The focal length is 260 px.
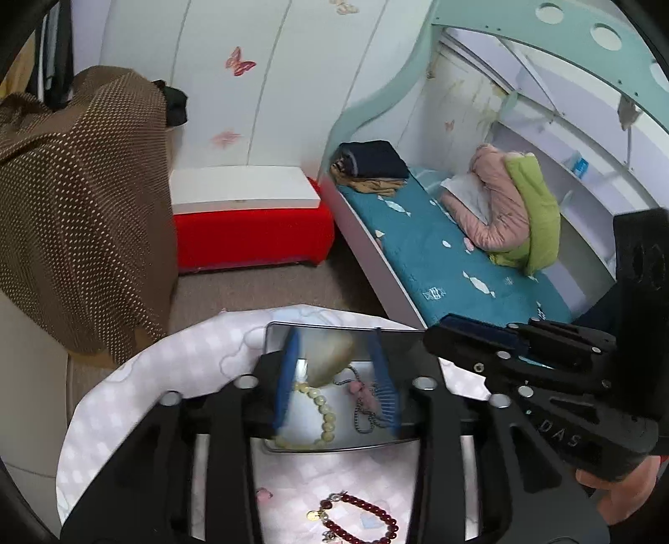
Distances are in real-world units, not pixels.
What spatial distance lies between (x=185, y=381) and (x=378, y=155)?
1.15m

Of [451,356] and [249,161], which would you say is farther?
[249,161]

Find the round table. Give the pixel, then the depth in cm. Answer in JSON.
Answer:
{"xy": [175, 368], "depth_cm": 19.0}

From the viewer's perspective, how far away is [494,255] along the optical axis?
1.09m

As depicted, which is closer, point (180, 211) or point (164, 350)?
point (164, 350)

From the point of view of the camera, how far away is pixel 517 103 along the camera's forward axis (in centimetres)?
119.1

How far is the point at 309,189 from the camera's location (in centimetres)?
107.9

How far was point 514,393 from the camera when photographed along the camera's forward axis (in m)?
0.07

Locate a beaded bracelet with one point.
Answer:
(368, 517)

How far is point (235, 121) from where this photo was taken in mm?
920

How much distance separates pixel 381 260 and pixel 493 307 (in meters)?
0.48

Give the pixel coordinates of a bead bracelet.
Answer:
[322, 412]

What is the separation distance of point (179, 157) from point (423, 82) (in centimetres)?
126.9

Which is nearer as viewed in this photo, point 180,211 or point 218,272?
point 180,211

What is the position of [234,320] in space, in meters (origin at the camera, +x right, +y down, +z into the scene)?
(-0.102, 0.052, 0.244)

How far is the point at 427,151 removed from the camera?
1401 mm

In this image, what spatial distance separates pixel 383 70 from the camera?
3.100ft

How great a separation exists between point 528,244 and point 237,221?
1.30 m

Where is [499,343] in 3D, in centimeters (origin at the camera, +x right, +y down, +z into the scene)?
(8.5, 3.9, 11.0)

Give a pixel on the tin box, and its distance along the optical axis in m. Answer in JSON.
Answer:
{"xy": [274, 334], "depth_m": 0.180}

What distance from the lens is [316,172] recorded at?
128.9cm
